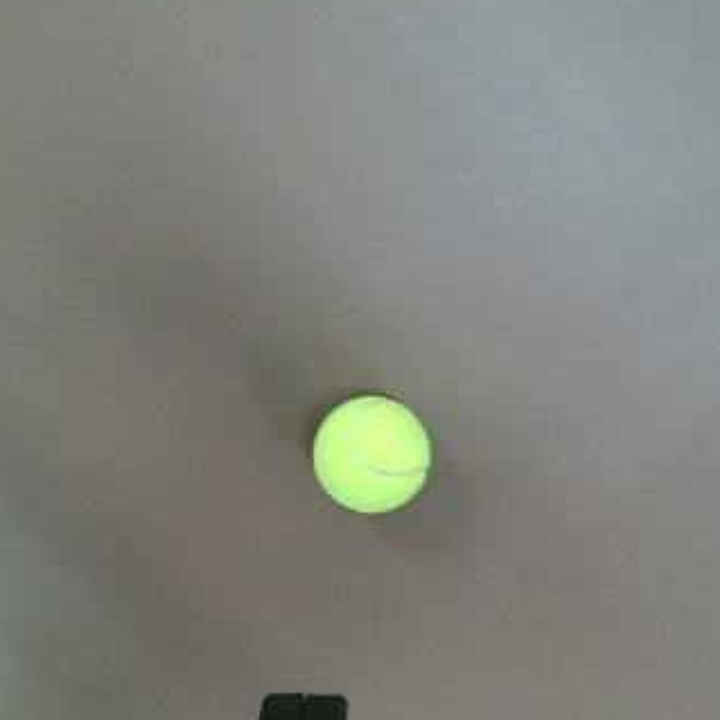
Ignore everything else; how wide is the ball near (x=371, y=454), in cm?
Probably around 6.8 cm.
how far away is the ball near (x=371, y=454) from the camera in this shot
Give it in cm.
I'd estimate 49.0 cm.
